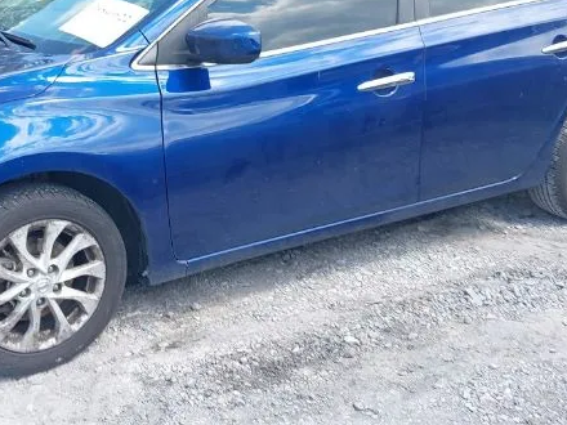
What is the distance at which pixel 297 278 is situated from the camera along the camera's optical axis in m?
4.32

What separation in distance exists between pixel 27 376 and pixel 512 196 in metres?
3.13

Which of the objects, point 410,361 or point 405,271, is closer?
point 410,361

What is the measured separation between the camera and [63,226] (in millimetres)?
3318

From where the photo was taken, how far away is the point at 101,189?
348 cm

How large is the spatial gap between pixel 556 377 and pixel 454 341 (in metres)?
0.42

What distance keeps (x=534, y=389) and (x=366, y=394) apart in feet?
2.08

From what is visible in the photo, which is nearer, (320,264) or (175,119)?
(175,119)

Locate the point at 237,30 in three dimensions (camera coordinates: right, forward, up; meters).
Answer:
(-0.17, 3.40, 0.69)

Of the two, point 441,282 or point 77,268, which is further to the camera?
point 441,282

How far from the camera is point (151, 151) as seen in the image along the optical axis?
11.3 ft

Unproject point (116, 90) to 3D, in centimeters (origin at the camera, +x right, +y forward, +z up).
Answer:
(-63, 339, 46)

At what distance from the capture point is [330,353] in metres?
3.72

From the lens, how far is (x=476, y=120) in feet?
14.3

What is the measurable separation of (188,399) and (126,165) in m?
0.90

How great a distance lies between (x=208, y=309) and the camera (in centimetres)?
400

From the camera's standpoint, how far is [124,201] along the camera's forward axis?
3.49 m

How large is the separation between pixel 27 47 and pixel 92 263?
0.97 meters

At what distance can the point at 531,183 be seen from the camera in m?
4.78

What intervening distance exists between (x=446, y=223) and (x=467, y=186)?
0.57 metres

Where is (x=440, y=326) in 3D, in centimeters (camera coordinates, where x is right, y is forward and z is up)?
(66, 398, -48)
